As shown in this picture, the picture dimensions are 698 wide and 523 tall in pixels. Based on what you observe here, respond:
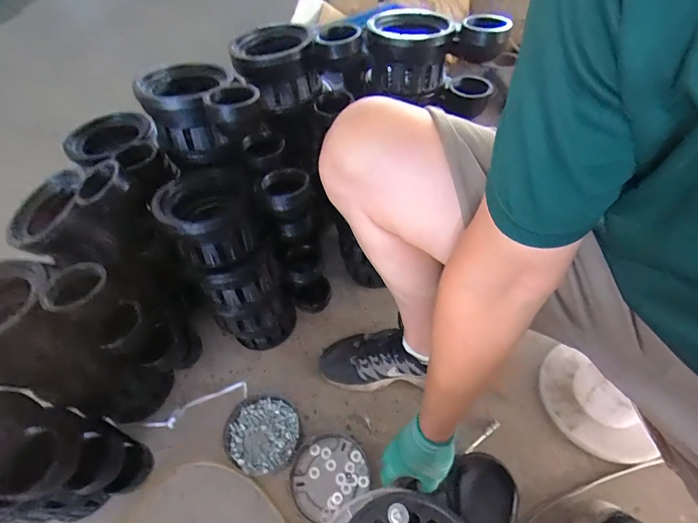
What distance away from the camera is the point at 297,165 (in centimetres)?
72.3

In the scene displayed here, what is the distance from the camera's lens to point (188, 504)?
601mm

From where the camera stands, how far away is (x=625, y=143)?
225 millimetres

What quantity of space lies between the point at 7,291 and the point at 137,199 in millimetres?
197

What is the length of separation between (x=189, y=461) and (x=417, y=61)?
2.618ft

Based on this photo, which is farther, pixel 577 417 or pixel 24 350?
pixel 577 417

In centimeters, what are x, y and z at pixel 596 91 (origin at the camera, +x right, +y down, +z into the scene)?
(14.0, -9.7, 21.2)

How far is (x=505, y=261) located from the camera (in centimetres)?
32.6

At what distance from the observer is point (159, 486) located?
0.626 metres

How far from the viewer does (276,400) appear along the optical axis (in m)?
0.712

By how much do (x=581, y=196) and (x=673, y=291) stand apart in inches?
4.24

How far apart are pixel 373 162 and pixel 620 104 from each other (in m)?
0.216

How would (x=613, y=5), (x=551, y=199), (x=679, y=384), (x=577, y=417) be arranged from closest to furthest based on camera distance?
(x=613, y=5), (x=551, y=199), (x=679, y=384), (x=577, y=417)

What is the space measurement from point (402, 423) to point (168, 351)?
1.389ft

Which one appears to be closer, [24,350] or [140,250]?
[24,350]

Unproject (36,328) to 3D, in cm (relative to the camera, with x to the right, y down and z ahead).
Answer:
(-37.6, 8.1, 44.9)

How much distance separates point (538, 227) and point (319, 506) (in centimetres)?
57.0

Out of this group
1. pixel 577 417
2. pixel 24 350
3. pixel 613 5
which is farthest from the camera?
pixel 577 417

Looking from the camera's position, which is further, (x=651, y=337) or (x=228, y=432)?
(x=228, y=432)

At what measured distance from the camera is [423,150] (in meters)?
0.383

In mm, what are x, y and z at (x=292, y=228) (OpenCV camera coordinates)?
(-95, -55, 633)

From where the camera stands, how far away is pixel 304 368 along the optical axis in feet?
2.480

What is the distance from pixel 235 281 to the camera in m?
0.595
